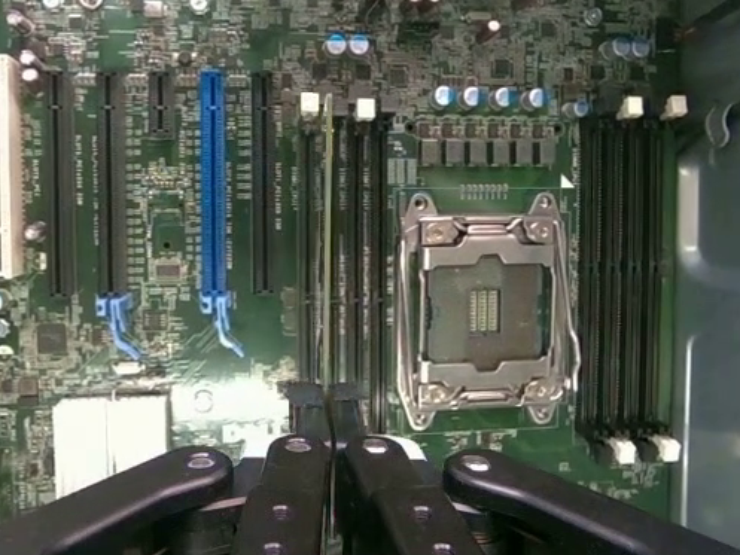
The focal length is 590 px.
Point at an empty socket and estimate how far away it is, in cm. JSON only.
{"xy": [480, 302], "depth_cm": 25.4}
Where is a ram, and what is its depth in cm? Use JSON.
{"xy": [329, 241], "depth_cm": 24.5}
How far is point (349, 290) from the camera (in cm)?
24.9
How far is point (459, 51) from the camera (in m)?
0.252
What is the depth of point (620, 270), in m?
0.261
